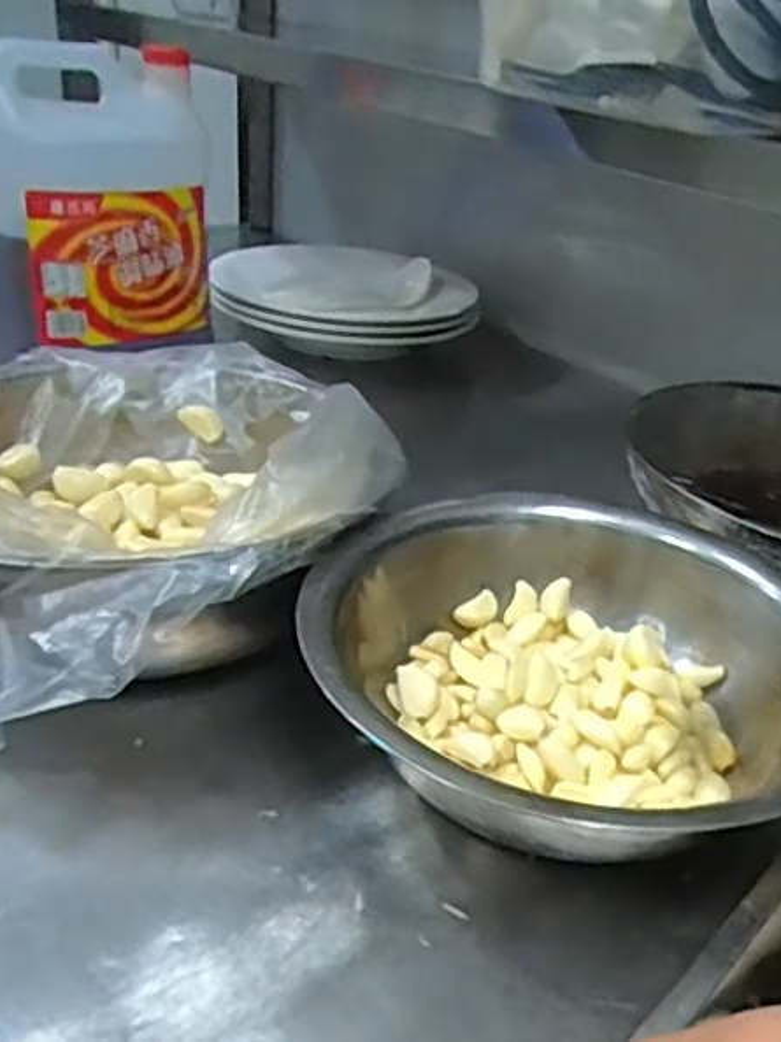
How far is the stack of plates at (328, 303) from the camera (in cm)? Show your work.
Opposite edges: (210, 295), (479, 311)
Physical size ≈ 30.7 cm
Apparent size = √((479 - 210)² + (311 - 295)²) = 269 px
Focal length ≈ 980 px
Distance = focal length × physical size / apparent size = 980 × 30.7 / 269 = 111.8 cm
